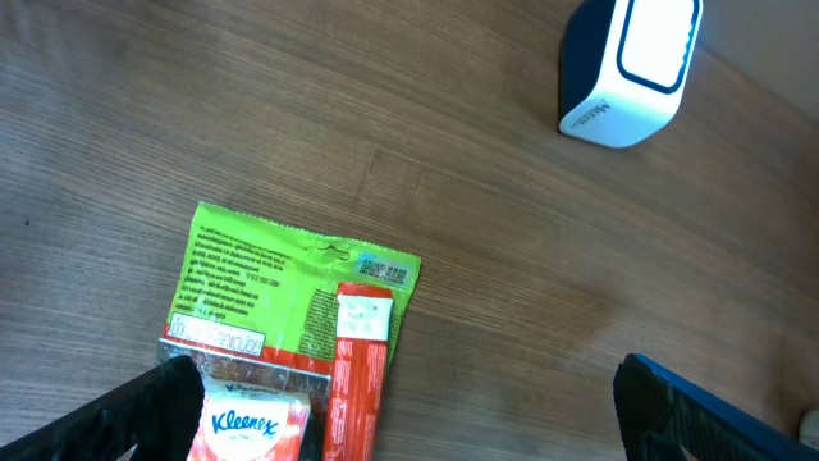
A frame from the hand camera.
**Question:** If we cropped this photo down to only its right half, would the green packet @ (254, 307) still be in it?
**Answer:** no

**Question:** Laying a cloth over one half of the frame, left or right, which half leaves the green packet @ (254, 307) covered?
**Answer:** left

